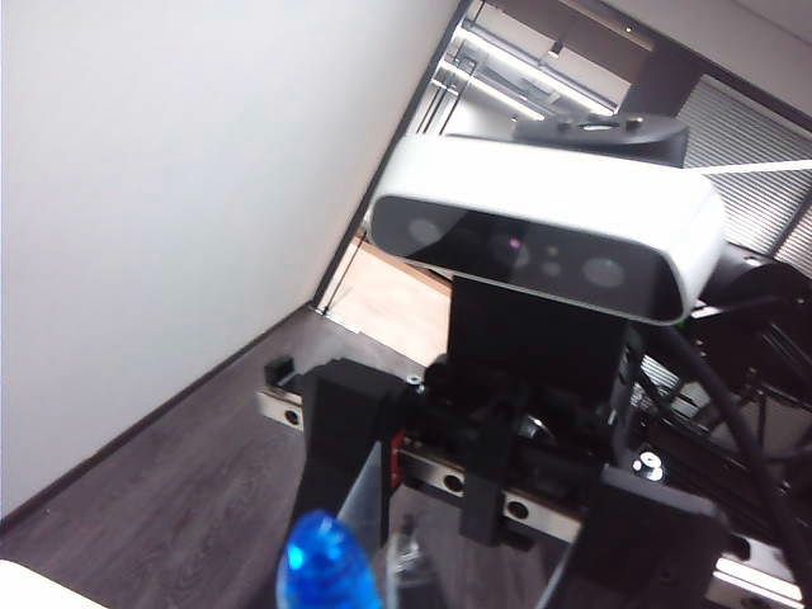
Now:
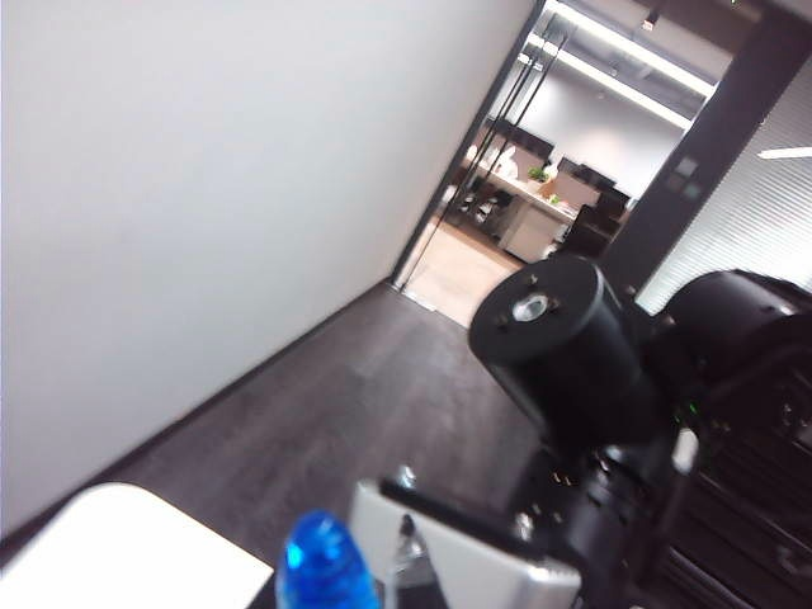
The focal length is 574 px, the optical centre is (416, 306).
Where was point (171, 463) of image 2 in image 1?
[70, 515]
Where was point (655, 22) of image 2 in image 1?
[559, 52]
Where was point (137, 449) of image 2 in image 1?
[30, 502]
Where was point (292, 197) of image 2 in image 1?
[197, 223]
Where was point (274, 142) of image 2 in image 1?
[173, 167]
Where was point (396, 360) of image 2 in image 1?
hidden
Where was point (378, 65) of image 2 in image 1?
[285, 88]
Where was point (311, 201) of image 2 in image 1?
[219, 227]
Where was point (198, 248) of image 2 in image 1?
[90, 281]
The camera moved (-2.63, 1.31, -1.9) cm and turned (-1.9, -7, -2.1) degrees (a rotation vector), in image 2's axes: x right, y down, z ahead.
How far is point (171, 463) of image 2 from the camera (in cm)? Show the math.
Match in image 1: (70, 515)
Lens distortion: small
With the camera's turn undone = (70, 515) rotated by (1.9, 7, 2.1) degrees = (156, 471)
Parallax in x = 156 - 171 = -15 px
Pixels from centre = 156 - 416 = -260 px
Depth = (focal length * move right - pixels from centre * move ahead) / parallax = (574 * (-2.63) - (-260) * (-1.9)) / (-15) = (-1509.62 - 494) / (-15) = -2003.62 / (-15) = 133.6 cm
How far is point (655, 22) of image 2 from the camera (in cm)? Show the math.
Match in image 1: (559, 52)
Lens distortion: small
With the camera's turn undone = (559, 52) rotated by (1.9, 7, 2.1) degrees = (649, 25)
Parallax in x = 649 - 655 = -6 px, too small to triangulate
Depth by eye: about 241.1 cm
